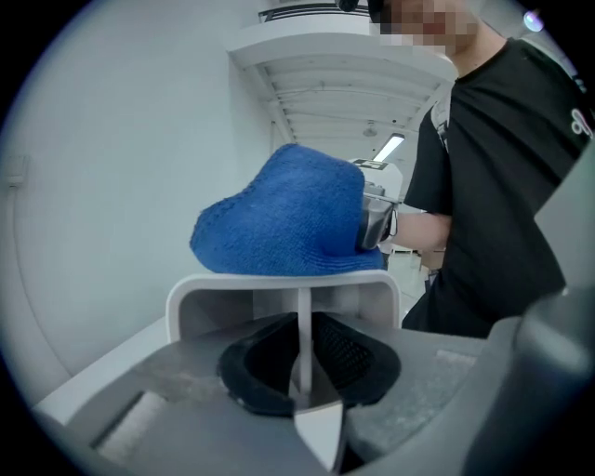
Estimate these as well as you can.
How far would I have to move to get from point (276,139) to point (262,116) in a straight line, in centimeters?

about 46.1 centimeters

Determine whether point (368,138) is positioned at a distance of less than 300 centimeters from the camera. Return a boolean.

true

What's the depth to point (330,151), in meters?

about 2.551 meters

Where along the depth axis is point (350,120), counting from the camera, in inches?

about 61.6 inches

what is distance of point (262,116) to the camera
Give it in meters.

about 1.196 meters

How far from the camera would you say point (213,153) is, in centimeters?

about 69.5 centimeters

